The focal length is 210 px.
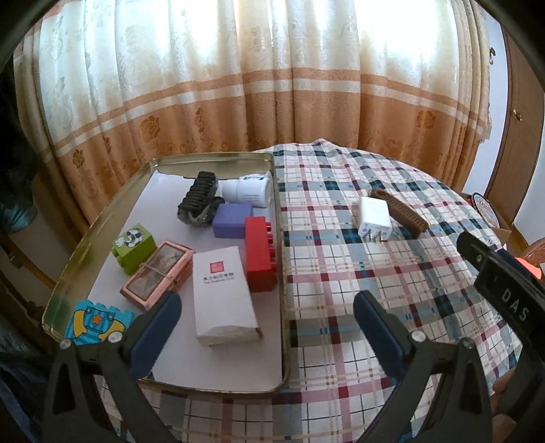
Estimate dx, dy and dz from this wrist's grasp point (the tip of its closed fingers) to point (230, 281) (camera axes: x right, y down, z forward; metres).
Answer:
(-0.026, 0.000, 0.016)

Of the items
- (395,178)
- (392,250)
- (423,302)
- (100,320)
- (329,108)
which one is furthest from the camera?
(329,108)

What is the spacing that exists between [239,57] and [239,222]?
0.488m

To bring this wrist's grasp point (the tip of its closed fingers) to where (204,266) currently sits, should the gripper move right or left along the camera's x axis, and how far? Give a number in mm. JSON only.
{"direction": "left", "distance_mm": 48}

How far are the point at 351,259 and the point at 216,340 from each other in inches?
5.93

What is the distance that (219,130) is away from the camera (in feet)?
1.875

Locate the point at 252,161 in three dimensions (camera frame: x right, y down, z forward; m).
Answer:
(-0.020, -0.105, 0.292)

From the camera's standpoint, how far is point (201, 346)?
13.1cm

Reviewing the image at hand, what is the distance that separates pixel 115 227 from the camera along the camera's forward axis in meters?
0.204

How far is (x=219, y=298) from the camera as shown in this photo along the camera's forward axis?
13.6 cm

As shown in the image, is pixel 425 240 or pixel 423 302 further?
pixel 425 240

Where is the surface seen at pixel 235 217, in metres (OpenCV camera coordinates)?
(-0.032, -0.016, 0.214)

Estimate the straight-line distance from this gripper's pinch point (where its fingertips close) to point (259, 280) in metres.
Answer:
0.029

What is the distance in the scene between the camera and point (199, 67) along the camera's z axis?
17.31 inches

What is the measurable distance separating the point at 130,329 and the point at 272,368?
0.097 m

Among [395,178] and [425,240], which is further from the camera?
[395,178]

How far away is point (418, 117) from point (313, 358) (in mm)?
843

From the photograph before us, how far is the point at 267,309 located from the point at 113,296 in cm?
14.8

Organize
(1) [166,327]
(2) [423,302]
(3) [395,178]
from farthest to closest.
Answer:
(3) [395,178], (2) [423,302], (1) [166,327]

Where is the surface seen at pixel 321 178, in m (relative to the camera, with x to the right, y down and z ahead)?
(0.087, -0.087, 0.315)

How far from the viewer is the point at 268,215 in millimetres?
235

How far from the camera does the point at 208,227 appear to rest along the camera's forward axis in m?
0.229

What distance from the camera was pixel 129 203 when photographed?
9.29 inches

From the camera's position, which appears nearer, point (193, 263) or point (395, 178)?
point (193, 263)

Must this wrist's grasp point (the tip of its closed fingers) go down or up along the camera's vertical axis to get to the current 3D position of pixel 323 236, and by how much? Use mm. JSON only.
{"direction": "up", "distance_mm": 31}

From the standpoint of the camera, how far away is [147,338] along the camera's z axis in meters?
0.067

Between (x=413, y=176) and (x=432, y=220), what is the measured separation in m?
0.123
